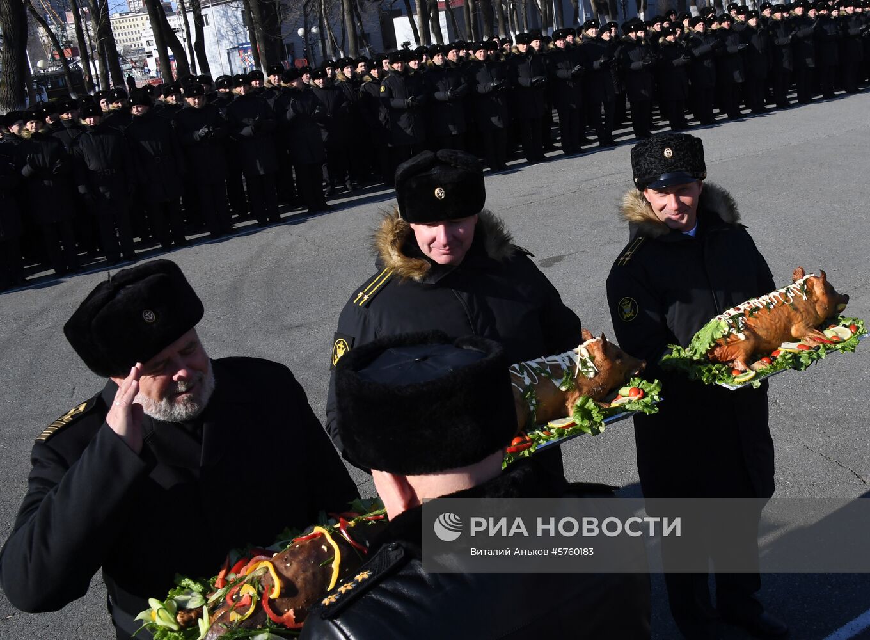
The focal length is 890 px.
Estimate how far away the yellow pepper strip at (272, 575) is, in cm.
209.0
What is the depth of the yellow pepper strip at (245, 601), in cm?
208.8
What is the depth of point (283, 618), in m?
2.053
